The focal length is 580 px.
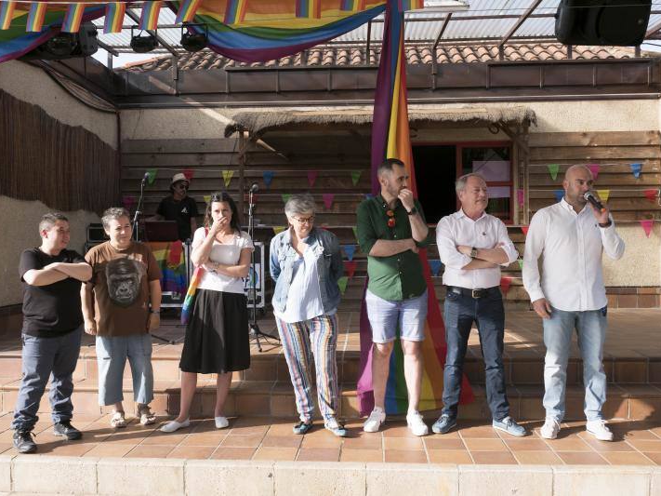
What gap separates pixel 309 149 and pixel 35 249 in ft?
17.0

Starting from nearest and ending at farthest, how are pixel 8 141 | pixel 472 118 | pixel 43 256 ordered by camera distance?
pixel 43 256 < pixel 8 141 < pixel 472 118

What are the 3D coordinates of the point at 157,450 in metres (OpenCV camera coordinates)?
(-1.11, 1.30, 3.69)

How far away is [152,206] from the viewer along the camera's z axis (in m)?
8.56

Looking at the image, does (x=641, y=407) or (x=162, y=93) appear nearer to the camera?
(x=641, y=407)

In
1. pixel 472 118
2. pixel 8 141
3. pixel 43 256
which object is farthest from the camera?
pixel 472 118

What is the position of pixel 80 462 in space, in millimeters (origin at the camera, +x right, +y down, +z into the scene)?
(-1512, 1292, 3474)

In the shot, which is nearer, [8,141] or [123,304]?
[123,304]

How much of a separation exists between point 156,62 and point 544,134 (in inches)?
253

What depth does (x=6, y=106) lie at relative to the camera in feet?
20.0

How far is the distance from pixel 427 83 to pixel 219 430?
5.98 meters

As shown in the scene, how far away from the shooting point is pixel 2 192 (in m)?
6.05

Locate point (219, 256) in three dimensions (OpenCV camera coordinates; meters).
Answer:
(-0.77, 0.06, 4.02)

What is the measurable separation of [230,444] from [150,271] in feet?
4.42

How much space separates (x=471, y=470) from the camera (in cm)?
330

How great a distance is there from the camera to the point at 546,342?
3944 millimetres

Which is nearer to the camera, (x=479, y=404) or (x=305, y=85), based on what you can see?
(x=479, y=404)

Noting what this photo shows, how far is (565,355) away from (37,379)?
3.50 meters

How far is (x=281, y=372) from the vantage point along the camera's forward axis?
4725 millimetres

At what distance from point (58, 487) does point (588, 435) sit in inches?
134

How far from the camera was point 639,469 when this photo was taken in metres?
3.30

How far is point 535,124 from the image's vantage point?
790 centimetres

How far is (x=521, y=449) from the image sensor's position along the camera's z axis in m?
3.67
